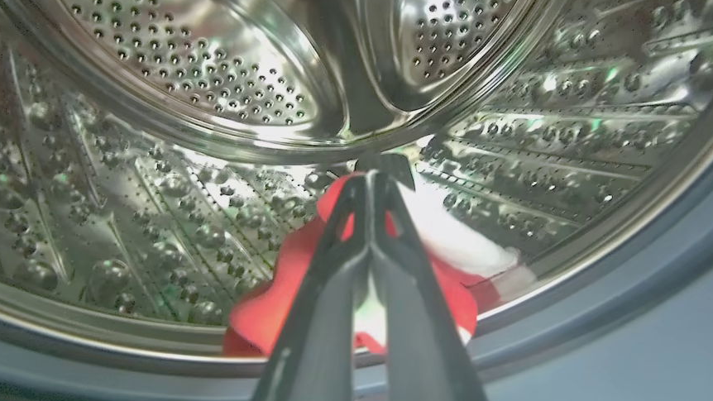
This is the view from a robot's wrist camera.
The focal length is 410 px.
Where along the depth axis is the point at (x=600, y=355), counting from the camera? Roughly is fine. Reply in plain English. -> Estimated at 18 cm.
What distance separates the point at (x=674, y=319) from the point at (x=657, y=249)? Roughly is fine. Reply in plain English. -> The distance is about 3 cm.
What's the distance to the point at (x=657, y=249) from the camera position? Roughly is fine. Reply in plain English. -> About 17 cm.
Along the viewing direction, how far away is the point at (x=686, y=267)? Roughly is fine. Reply in plain English. -> 16 cm, roughly.
